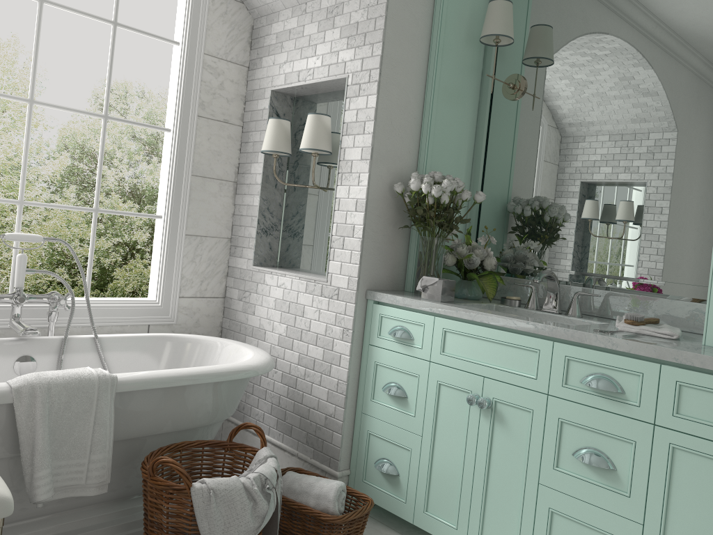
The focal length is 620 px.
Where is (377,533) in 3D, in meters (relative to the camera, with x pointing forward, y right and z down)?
(2.96, 0.10, 1.40)

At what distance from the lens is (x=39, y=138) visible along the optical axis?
25.8 feet

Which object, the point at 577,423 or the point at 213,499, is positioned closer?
the point at 213,499

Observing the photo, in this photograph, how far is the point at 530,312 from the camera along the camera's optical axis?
304 cm

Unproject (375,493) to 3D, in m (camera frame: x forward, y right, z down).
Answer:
(3.05, 0.09, 1.24)

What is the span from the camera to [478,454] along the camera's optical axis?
2637mm

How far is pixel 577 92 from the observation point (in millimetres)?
3196

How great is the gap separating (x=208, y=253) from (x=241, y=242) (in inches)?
8.6

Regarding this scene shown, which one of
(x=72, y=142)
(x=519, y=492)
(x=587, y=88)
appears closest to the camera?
(x=519, y=492)

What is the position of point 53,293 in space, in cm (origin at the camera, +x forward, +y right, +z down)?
(303, -149, 26)

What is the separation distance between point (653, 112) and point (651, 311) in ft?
3.06

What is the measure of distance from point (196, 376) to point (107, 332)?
1104mm

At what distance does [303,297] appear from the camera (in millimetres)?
3434

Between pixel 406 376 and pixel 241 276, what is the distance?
4.59 ft

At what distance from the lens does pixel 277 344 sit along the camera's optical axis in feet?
11.7

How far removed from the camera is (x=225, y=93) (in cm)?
389

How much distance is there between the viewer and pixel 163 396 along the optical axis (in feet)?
8.59

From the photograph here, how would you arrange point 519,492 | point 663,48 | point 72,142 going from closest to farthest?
point 519,492 < point 663,48 < point 72,142

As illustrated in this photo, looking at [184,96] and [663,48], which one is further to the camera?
[184,96]

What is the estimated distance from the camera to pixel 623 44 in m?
3.04

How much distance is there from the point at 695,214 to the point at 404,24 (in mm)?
1688

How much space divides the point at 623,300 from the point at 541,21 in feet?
5.15

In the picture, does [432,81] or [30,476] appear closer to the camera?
[30,476]
